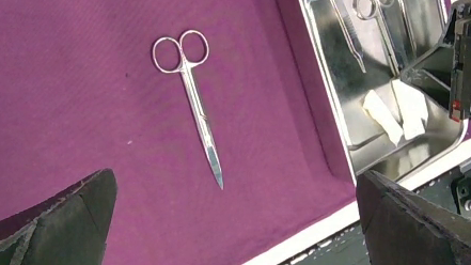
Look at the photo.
1. For this frame, decide whether the end effector is aligned with the scissors at (x=184, y=66) to within 5.1cm.
No
2. What advance is still needed to bring the fingertips level with the scissors at (x=184, y=66)?
18.0cm
3. Can you tell me the distance from the gripper's fingers to the cloth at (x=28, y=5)?
23.2cm
